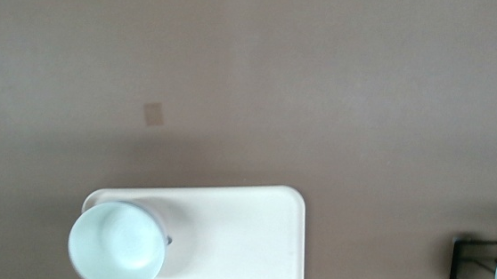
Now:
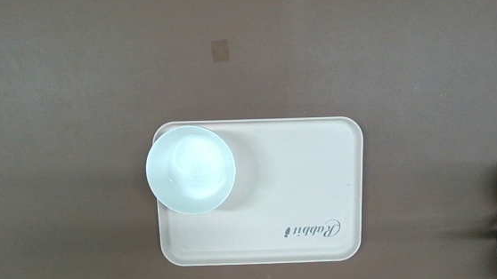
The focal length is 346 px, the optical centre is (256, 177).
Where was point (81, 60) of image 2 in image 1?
[2, 122]
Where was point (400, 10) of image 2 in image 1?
[346, 75]
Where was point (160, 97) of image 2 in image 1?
[90, 162]
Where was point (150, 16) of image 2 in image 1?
[77, 77]
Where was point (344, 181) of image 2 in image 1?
[286, 250]
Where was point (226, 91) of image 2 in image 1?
[161, 156]
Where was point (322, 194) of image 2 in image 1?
[264, 262]
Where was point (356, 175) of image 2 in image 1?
[299, 244]
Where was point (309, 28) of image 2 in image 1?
[249, 93]
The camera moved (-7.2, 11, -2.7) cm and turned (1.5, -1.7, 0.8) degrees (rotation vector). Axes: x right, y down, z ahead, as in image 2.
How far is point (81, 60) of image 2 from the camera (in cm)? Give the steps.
Same point in image 1: (2, 122)
Lens distortion: small
Corrected for the turn = (2, 122) rotated by (-1.5, 1.7, -0.8) degrees = (18, 136)
Disparity in y = 136 - 60 = 76 px
Pixels from centre = 136 - 177 = -41 px
Depth = (focal length * move down - pixels from centre * move ahead) / disparity = (346 * 11 - (-41) * (-2.7)) / 76 = (3806 - 110.7) / 76 = 3695.3 / 76 = 48.6 cm
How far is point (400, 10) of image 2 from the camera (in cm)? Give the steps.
Same point in image 1: (346, 75)
Lens distortion: small
Corrected for the turn = (346, 75) rotated by (-1.5, 1.7, -0.8) degrees = (355, 83)
Disparity in y = 83 - 10 = 73 px
Pixels from centre = 83 - 177 = -94 px
Depth = (focal length * move down - pixels from centre * move ahead) / disparity = (346 * 11 - (-94) * (-2.7)) / 73 = (3806 - 253.8) / 73 = 3552.2 / 73 = 48.7 cm
